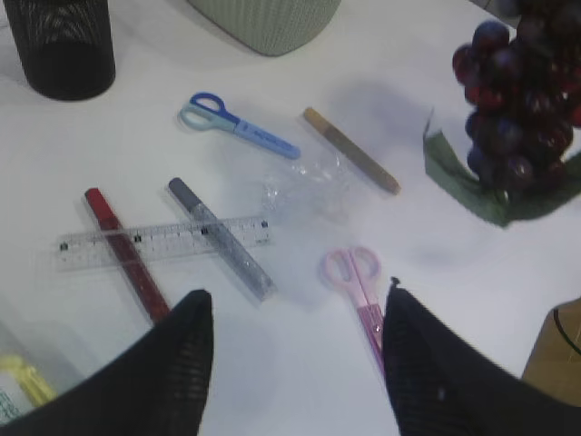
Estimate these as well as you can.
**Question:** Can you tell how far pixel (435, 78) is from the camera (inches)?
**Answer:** 22.6 in

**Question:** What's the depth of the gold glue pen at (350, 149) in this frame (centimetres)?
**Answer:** 45.6 cm

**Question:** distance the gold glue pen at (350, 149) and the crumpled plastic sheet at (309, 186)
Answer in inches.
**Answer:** 2.7 in

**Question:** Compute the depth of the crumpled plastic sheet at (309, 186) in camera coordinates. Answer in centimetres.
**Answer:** 42.2 cm

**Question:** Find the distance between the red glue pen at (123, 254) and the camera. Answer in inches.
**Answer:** 13.0 in

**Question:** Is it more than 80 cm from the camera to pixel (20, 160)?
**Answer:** no

